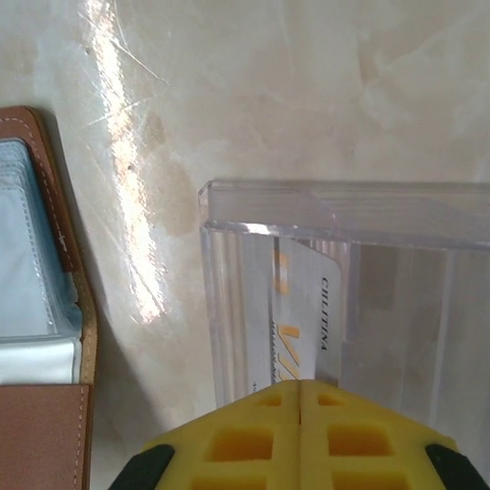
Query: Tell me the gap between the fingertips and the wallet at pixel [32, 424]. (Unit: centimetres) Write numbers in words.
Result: twelve centimetres
